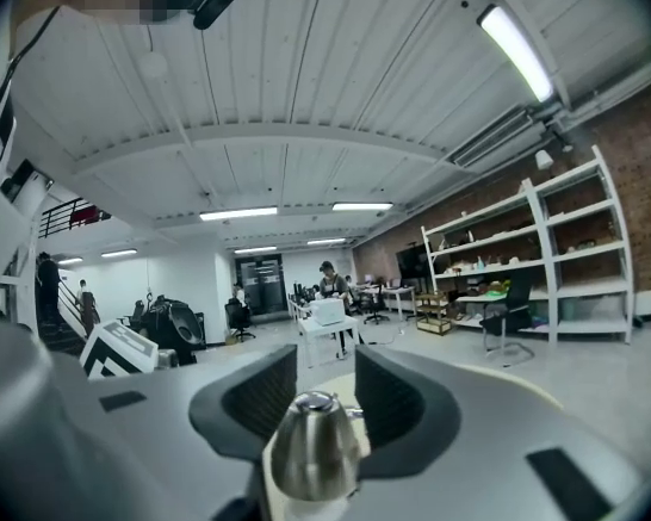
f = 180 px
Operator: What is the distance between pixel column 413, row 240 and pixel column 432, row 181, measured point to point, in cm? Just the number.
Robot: 155
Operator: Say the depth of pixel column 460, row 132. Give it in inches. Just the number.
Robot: 69
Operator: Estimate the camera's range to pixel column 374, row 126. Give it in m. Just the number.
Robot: 1.72
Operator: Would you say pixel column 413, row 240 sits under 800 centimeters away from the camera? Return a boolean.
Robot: True
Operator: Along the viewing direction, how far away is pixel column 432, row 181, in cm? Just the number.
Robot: 305
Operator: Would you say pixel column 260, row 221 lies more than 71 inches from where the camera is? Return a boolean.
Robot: True
